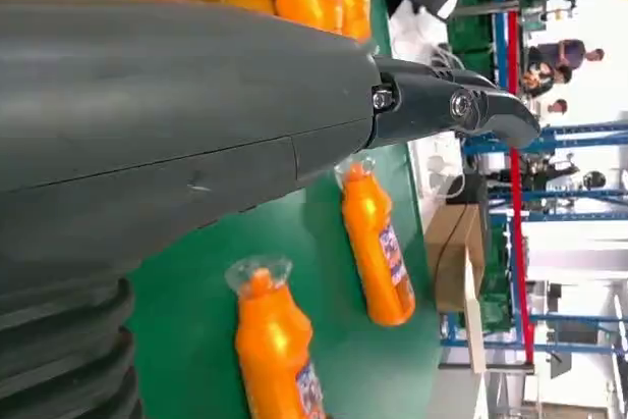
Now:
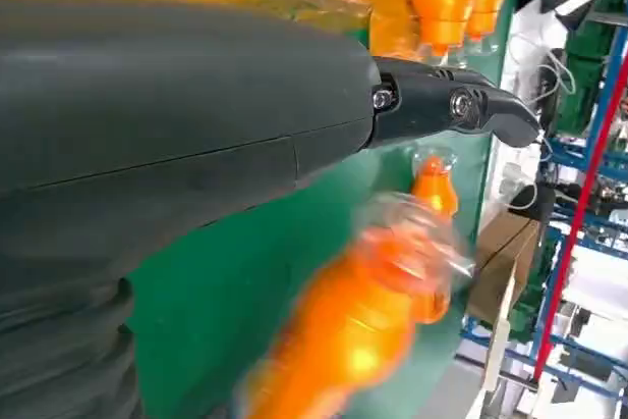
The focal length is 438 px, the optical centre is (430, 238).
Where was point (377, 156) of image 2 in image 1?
hidden
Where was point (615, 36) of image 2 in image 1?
[493, 23]
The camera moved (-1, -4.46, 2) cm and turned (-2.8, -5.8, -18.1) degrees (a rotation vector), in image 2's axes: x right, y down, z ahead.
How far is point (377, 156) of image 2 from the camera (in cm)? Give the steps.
In image 1: hidden, so can't triangulate
Depth by eye ≈ 54.0 cm
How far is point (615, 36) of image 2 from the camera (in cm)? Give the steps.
In image 1: (493, 23)
Lens distortion: small
With the camera's turn undone = (493, 23) rotated by (2.8, 5.8, 18.1) degrees = (612, 29)
Parallax in y = 29 - 36 = -7 px, too small to triangulate
Depth by eye ≈ 199.7 cm
